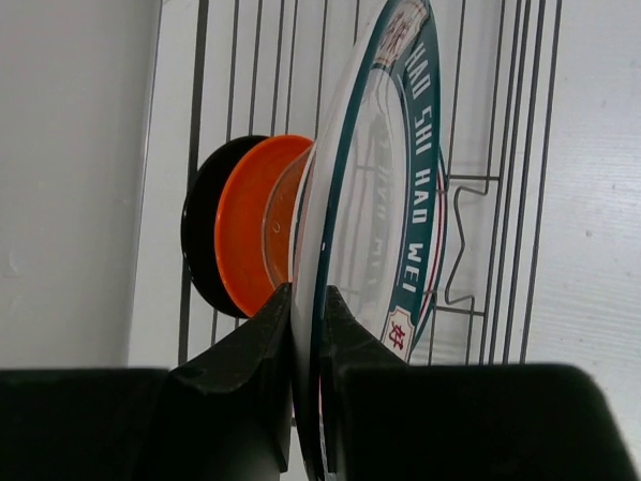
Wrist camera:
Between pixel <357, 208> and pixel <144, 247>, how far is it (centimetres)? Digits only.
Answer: 36.9
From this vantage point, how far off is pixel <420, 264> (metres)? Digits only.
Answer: 0.262
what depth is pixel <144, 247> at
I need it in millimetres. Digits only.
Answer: 491
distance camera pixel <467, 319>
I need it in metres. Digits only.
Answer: 0.357
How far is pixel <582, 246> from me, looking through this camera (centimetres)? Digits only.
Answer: 32.5
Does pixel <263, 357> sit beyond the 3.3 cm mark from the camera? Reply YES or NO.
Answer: YES
